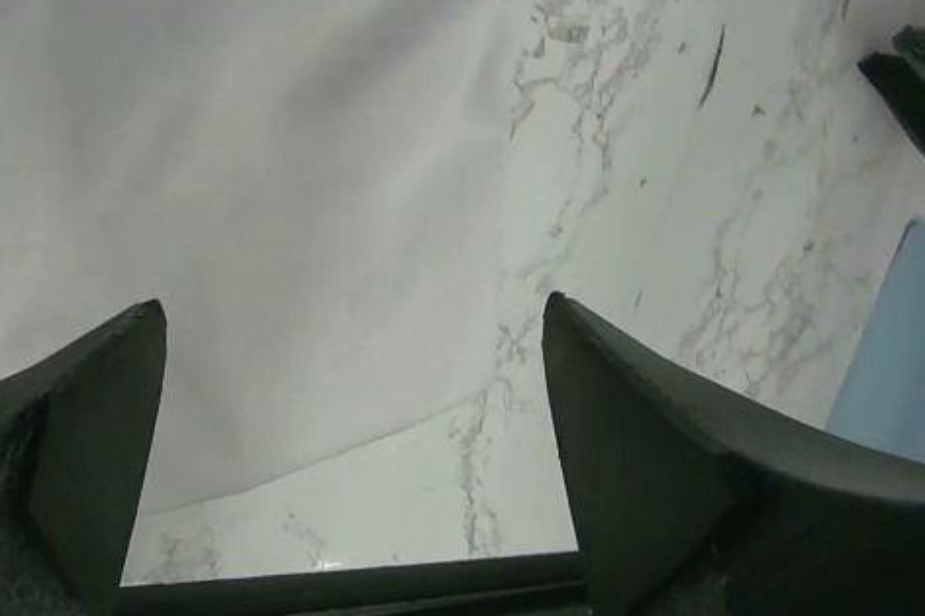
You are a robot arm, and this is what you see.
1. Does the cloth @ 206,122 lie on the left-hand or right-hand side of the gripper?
left
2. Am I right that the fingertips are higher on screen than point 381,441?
yes
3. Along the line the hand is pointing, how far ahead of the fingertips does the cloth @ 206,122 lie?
around 84 millimetres
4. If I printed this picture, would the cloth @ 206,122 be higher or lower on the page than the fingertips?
higher
